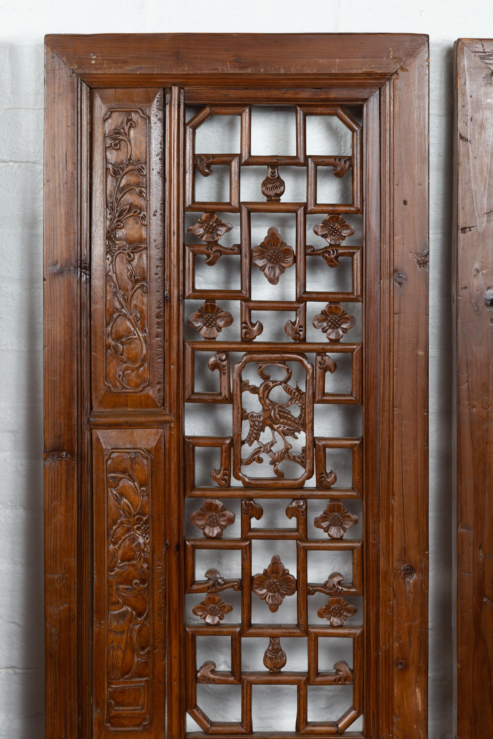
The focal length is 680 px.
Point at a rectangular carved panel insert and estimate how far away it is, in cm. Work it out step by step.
Pixel: (127, 249)
Edges: (127, 92), (127, 406)
Size in the image = 406 − 92 = 314 px
Actual size ≈ 45.5 cm
Distance = focal length × actual size / size in the image = 680 × 45.5 / 314 = 98.5 cm
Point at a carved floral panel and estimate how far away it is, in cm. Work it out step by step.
Pixel: (126, 250)
Edges: (126, 110), (126, 389)
Size in the image = 389 − 110 = 279 px
Actual size ≈ 40.4 cm
Distance = focal length × actual size / size in the image = 680 × 40.4 / 279 = 98.5 cm
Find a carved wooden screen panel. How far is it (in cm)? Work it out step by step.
Pixel: (272, 419)
Edges: (272, 109), (276, 735)
Size in the image = √((276 − 272)² + (735 − 109)²) = 626 px
Actual size ≈ 91.7 cm
Distance = focal length × actual size / size in the image = 680 × 91.7 / 626 = 99.6 cm
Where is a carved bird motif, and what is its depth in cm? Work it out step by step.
Pixel: (274, 418)
Edges: (277, 362), (277, 476)
Size in the image = 476 − 362 = 114 px
Actual size ≈ 16.6 cm
Distance = focal length × actual size / size in the image = 680 × 16.6 / 114 = 99.0 cm
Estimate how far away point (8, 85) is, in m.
1.014
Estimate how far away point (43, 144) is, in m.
0.991
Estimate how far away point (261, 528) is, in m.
1.018
